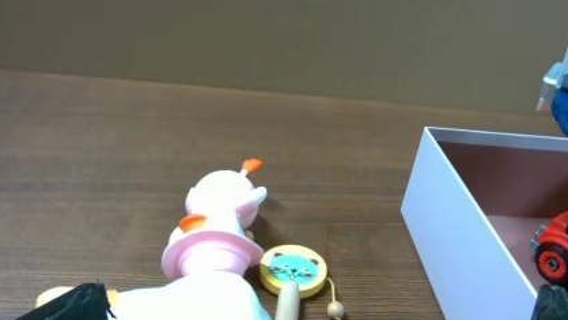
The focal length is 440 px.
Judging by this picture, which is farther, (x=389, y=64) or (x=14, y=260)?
(x=389, y=64)

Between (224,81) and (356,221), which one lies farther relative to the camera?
(224,81)

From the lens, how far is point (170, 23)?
577mm

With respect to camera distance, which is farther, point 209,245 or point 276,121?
point 276,121

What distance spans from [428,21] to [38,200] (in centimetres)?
49.5

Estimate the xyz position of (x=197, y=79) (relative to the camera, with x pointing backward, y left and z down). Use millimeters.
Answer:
(-618, 117, -111)

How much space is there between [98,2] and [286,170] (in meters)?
0.327

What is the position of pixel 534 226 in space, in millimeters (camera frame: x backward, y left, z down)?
(-409, -244, 65)

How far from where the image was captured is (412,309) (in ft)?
1.035

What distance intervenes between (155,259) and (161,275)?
1.8cm

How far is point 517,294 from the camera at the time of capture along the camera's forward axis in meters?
0.224

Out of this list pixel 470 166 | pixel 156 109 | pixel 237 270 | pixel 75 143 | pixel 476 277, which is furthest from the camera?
pixel 156 109

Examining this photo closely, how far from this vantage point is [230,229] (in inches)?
11.84

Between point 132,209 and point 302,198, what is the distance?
0.490 feet

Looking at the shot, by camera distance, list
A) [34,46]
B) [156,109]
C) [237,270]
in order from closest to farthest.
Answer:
[237,270], [156,109], [34,46]

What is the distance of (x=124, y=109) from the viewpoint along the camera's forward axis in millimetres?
540

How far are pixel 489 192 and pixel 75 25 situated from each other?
1.737 feet

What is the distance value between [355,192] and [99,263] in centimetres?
23.2

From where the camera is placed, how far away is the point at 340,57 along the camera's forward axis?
60.5 centimetres

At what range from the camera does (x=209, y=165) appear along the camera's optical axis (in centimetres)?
45.3

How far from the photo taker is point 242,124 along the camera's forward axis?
0.535 m

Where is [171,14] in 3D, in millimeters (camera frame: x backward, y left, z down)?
(-571, 142, -185)

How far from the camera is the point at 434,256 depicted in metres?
0.332
